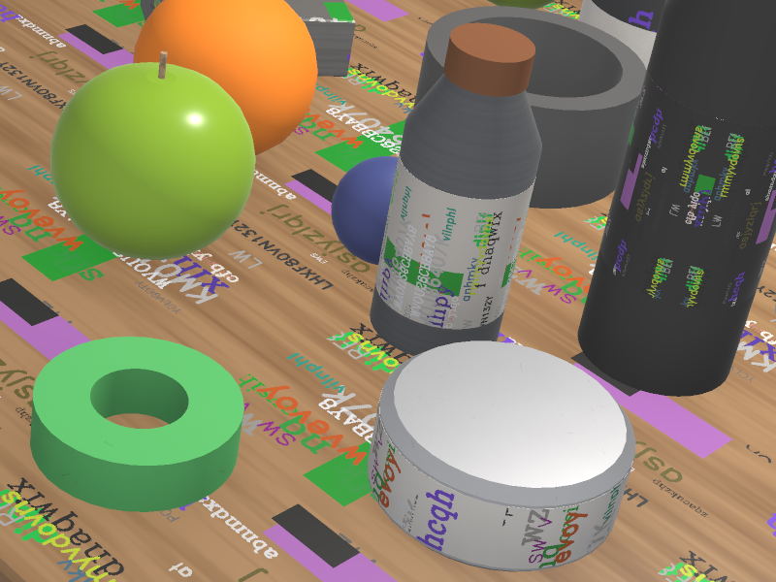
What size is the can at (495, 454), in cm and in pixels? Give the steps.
Physical span ~ 8.2 cm
Edge pixels: (375, 425), (625, 487)
Span in the image = sqrt((625 - 375)**2 + (487 - 425)**2) = 258 px
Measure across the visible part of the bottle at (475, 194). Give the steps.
Physical span ~ 4.9 cm
Edge pixels: (395, 178), (529, 205)
Span in the image = sqrt((529 - 395)**2 + (205 - 178)**2) = 137 px
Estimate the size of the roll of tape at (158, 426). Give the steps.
Physical span ~ 6.6 cm
Edge pixels: (32, 414), (240, 434)
Span in the image = sqrt((240 - 32)**2 + (434 - 414)**2) = 209 px
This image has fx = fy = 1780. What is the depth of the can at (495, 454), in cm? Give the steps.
Depth = focal length * physical span / span in the image = 1780 * 8.2 / 258 = 56.6 cm
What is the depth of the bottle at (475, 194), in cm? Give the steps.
Depth = focal length * physical span / span in the image = 1780 * 4.9 / 137 = 63.7 cm
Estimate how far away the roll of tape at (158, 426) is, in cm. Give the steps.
Depth = focal length * physical span / span in the image = 1780 * 6.6 / 209 = 56.2 cm
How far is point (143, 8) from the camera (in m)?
0.856
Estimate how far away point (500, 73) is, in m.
0.601
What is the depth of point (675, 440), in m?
0.638
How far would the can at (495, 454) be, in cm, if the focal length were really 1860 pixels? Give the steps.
Depth = focal length * physical span / span in the image = 1860 * 8.2 / 258 = 59.1 cm
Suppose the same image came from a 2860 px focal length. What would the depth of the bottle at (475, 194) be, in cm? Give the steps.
Depth = focal length * physical span / span in the image = 2860 * 4.9 / 137 = 102.3 cm
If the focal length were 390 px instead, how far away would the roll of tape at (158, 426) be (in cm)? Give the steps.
Depth = focal length * physical span / span in the image = 390 * 6.6 / 209 = 12.3 cm
